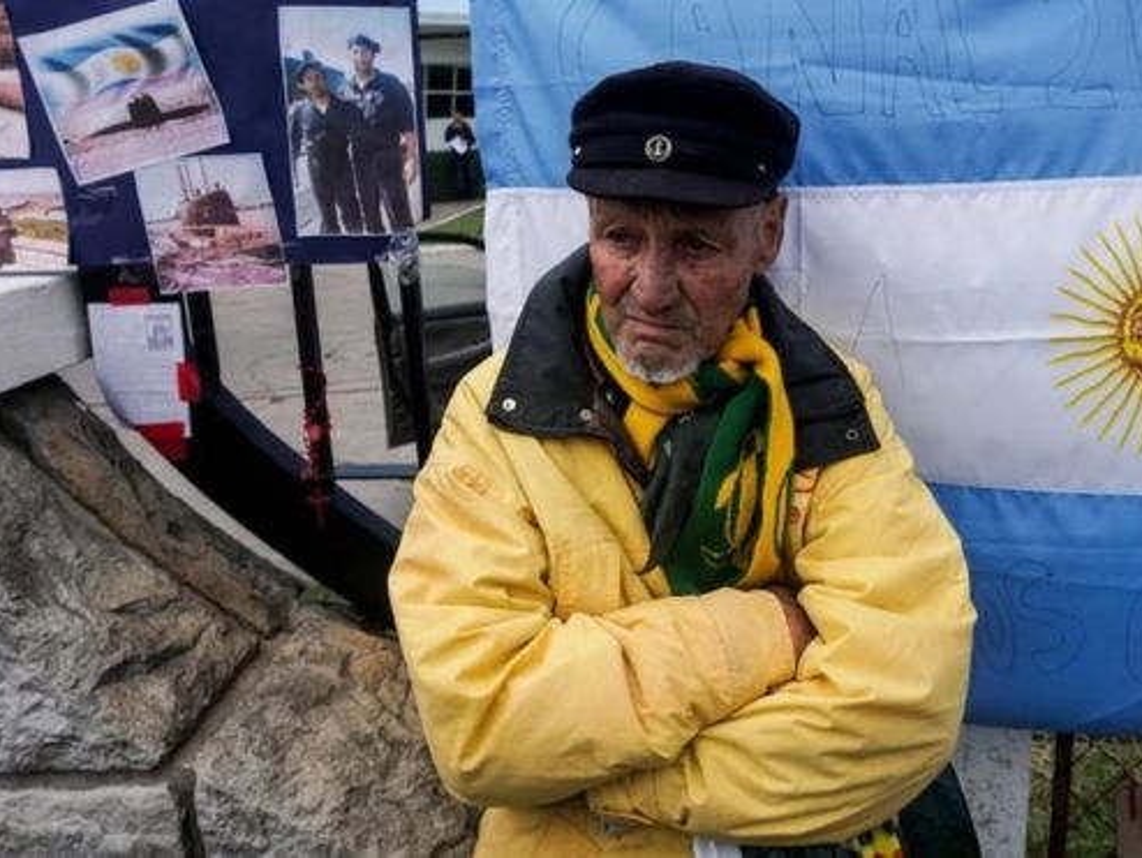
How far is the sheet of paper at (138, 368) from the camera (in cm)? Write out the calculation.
Edge pixels: (138, 304), (138, 426)
True span ≈ 20.4 cm
Span in pixels = 426 − 304 = 122 px
Focal length ≈ 1330 px
Depth = focal length × true span ÷ span in pixels = 1330 × 20.4 ÷ 122 = 222.4 cm
